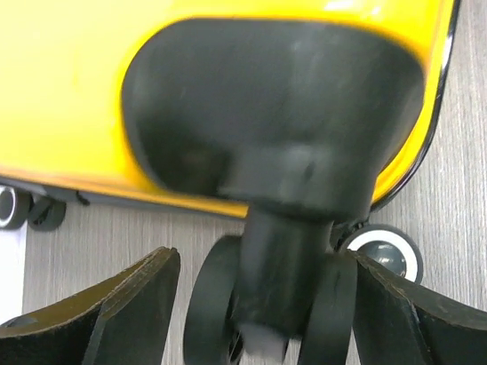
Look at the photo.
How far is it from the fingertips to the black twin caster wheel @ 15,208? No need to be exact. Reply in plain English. I estimate 33 centimetres.
